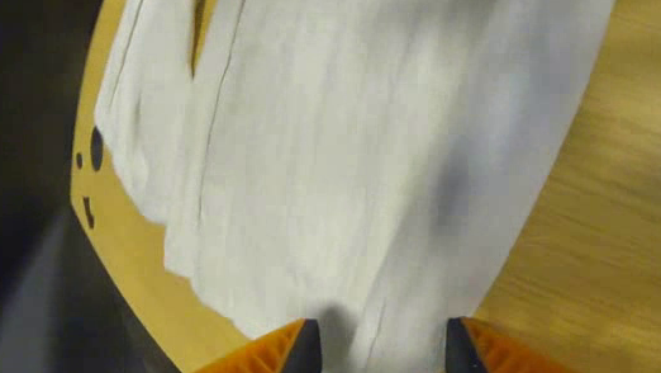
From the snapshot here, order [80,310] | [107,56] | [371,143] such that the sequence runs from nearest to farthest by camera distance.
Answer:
1. [371,143]
2. [107,56]
3. [80,310]

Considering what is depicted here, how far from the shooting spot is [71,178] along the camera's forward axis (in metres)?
0.515

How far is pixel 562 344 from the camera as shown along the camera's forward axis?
117 mm

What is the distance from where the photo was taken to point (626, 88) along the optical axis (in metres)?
0.098

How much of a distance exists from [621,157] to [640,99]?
0.072 ft

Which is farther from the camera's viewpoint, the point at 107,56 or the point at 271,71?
the point at 107,56

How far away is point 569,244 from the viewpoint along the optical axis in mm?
116

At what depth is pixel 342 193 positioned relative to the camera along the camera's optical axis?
0.172 m

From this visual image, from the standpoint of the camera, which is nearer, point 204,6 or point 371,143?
point 371,143

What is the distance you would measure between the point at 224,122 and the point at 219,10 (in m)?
0.083

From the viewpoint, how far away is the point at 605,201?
10.7cm

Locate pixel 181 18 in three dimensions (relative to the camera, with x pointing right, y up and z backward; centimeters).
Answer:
(-11.4, 13.6, -26.1)

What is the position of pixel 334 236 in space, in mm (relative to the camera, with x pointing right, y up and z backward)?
(2, -25, -175)

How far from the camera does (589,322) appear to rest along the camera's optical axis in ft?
0.364

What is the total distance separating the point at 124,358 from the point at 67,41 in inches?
20.54

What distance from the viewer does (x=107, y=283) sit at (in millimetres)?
547

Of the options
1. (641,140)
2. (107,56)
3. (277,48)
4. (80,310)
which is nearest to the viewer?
(641,140)

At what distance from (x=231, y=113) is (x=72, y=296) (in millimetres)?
496

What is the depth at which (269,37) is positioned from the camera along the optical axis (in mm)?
199

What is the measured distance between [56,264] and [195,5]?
1.564 ft

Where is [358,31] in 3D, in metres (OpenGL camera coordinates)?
(0.011, 0.075, -0.161)

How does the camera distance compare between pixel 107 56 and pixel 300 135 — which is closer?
pixel 300 135

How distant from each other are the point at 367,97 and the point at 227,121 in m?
0.097
